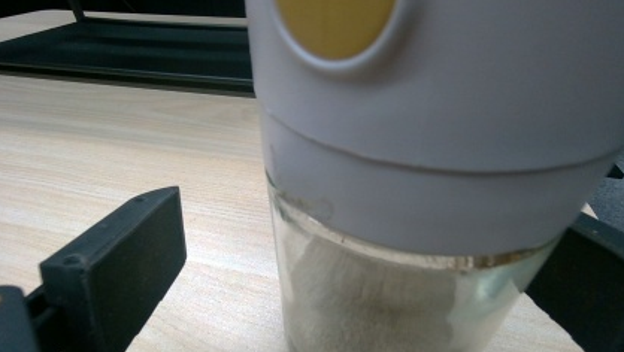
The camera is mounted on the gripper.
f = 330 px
<question>Could you figure out which of the point at column 270, row 252 and the point at column 215, row 63 is farther away?</question>
<answer>It's the point at column 215, row 63.</answer>
<question>Which is the far one, the point at column 247, row 324 or the point at column 257, row 182?</question>
<answer>Probably the point at column 257, row 182.</answer>
<question>Give me the range from the camera to the point at column 112, row 54.</question>
<answer>I'd say 0.382 metres.</answer>
<question>Camera distance of the point at column 97, row 211?</question>
<answer>Somewhere near 0.194 metres.</answer>
<question>At what distance from the camera does the point at column 232, row 87 appear?</question>
<answer>Around 0.330 metres.</answer>
<question>Now find how far the point at column 112, row 54 is from the point at column 247, row 324.</question>
<answer>~0.380 metres</answer>
